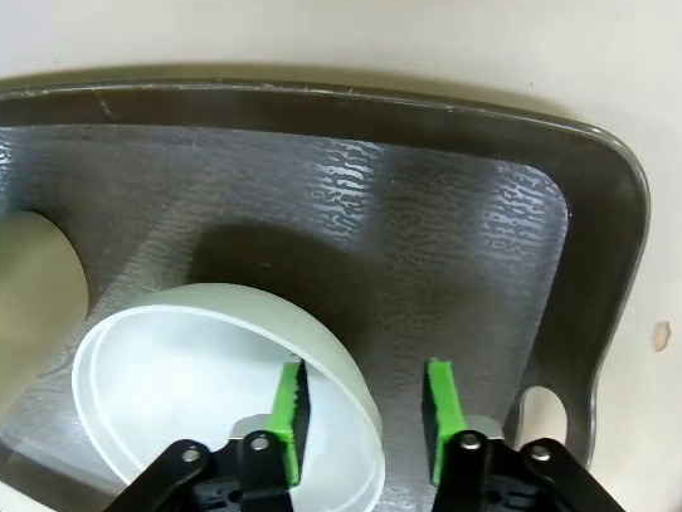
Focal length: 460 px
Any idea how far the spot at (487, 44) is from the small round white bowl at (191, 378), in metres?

0.17 metres.

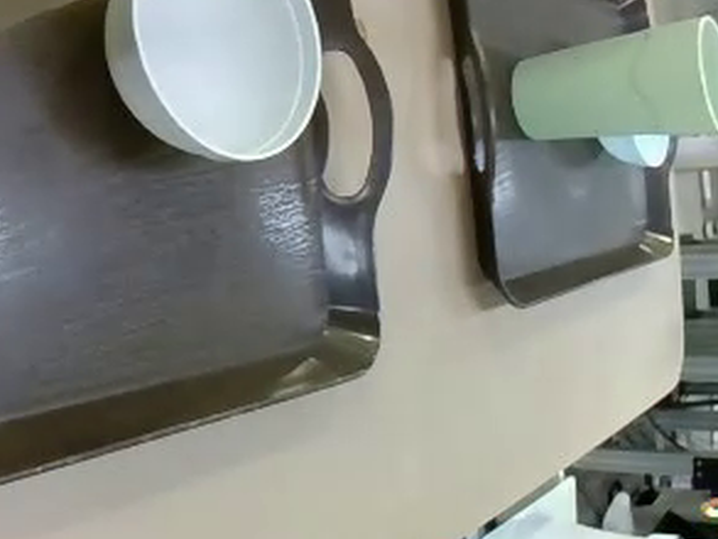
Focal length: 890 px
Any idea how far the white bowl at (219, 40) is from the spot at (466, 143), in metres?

0.26 metres.

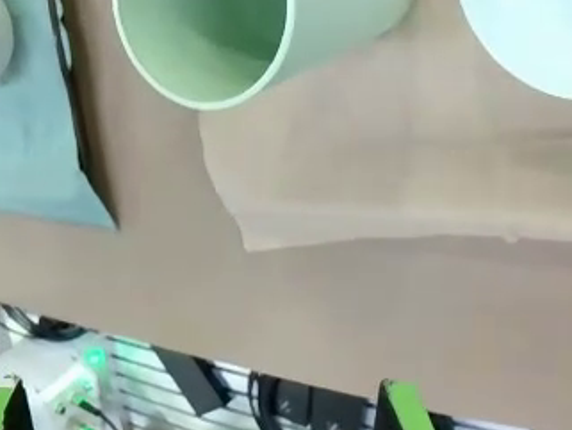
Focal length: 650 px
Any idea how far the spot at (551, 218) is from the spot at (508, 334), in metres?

0.10 metres.

